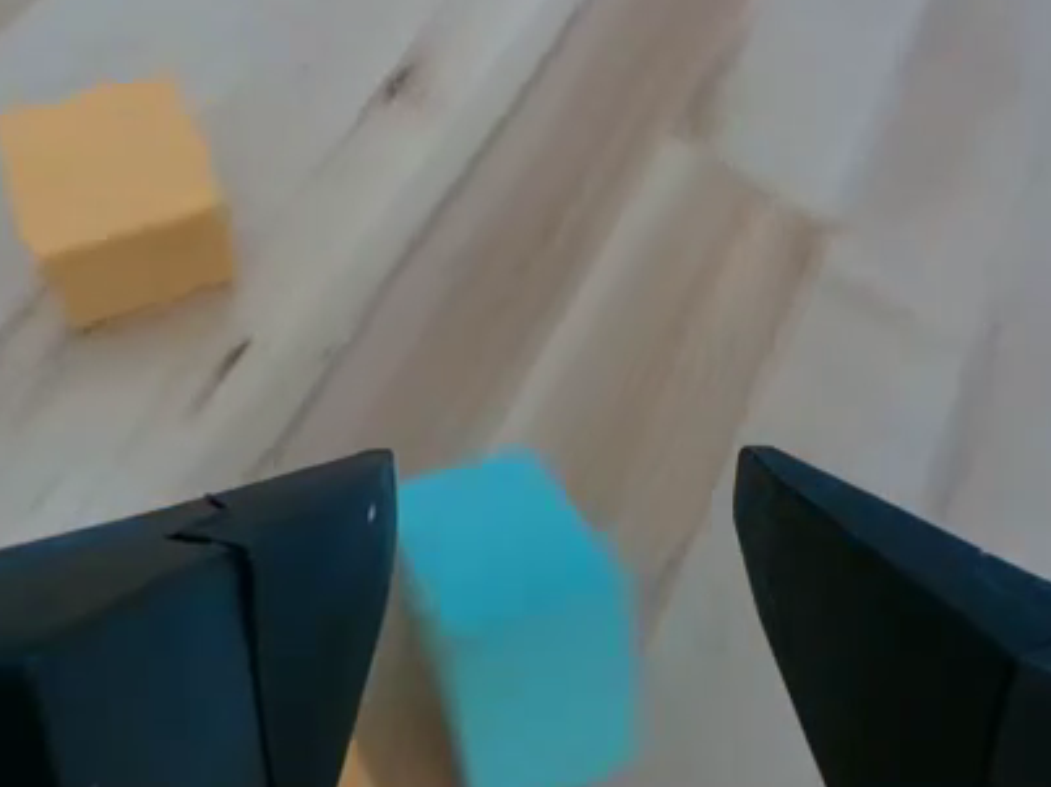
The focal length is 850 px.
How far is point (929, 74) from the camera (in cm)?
22.6
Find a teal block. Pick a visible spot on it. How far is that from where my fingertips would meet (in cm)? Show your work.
Where the fingertips would meet: at (569, 490), depth ≈ 11.0 cm
Teal block: at (517, 621), depth ≈ 13.1 cm
Forward = object depth − fingertip depth = 13.1 − 11.0 = 2.1 cm
Right of the fingertips ≈ -0.6 cm
Down from the fingertips ≈ 2.4 cm
Distance = √(forward² + right² + down²) = √(2.1² + (-0.6)² + 2.4²) = 3.2 cm
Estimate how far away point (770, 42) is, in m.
0.219
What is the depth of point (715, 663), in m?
0.159
